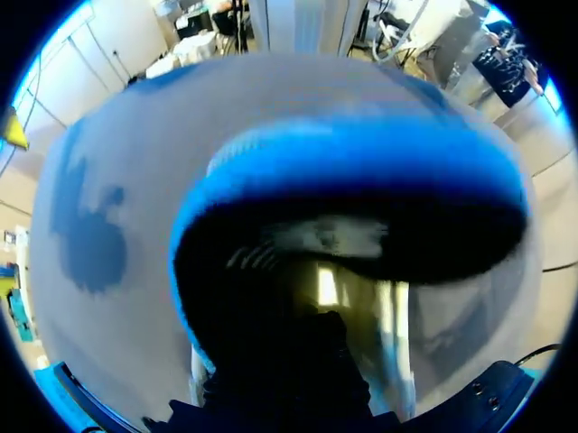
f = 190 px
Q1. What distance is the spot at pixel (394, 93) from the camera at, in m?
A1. 0.191 metres

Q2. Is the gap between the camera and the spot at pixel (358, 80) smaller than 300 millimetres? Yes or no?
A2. Yes

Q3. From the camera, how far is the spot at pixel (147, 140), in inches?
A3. 6.7 inches

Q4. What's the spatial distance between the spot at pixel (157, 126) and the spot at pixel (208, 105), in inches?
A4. 2.8 inches

